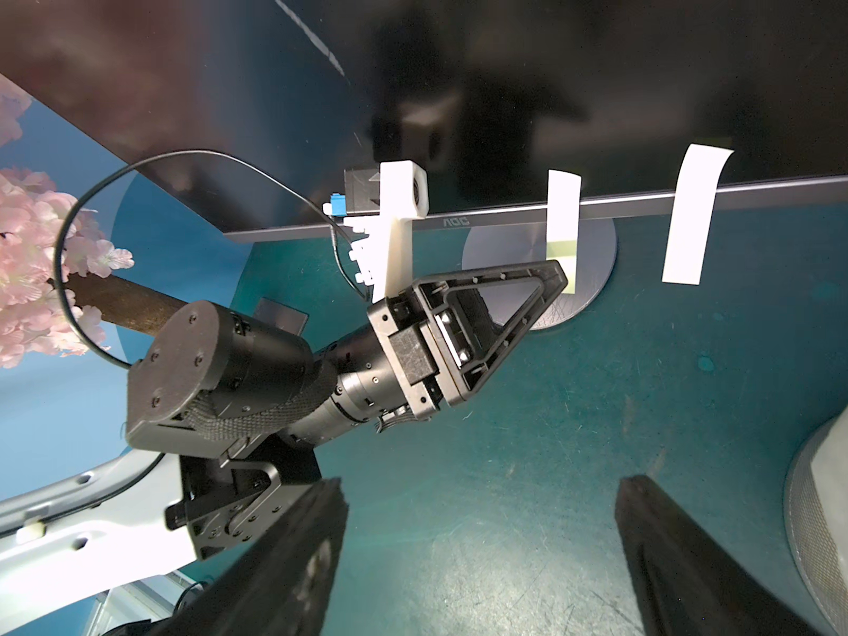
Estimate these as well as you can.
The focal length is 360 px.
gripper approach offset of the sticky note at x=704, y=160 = 0.14 metres.
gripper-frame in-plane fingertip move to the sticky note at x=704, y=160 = Right by 0.12 metres, up by 0.07 metres.
